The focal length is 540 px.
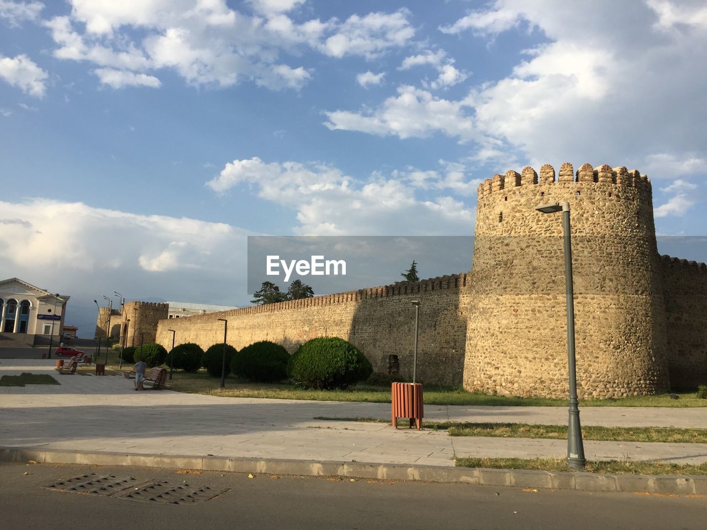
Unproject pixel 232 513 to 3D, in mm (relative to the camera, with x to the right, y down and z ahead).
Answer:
(-1061, 2172, 4758)

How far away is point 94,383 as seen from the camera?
71.7 ft

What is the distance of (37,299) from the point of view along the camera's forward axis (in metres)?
71.8

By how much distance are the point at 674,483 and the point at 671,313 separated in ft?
55.6

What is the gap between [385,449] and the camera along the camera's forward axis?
745 cm

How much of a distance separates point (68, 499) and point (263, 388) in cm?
1652

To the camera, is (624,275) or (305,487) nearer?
(305,487)

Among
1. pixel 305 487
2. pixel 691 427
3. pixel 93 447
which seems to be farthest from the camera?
pixel 691 427

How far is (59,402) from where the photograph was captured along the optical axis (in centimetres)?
1384

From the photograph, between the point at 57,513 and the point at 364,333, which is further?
the point at 364,333

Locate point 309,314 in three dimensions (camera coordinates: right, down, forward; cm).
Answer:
(-278, 310, 3406)

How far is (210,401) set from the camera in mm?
15812

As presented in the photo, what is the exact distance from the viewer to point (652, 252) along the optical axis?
690 inches

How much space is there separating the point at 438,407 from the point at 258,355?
1249 centimetres

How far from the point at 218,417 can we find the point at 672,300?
1765 centimetres

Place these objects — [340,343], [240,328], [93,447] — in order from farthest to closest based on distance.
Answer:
[240,328], [340,343], [93,447]

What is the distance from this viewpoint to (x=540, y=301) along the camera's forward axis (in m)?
16.6

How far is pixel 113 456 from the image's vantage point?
263 inches

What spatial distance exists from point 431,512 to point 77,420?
7.97 meters

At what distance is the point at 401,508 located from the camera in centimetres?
503

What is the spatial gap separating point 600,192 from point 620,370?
5405 mm

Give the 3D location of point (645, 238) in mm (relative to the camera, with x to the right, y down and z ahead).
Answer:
(9225, -847, 17188)

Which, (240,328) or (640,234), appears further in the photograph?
(240,328)
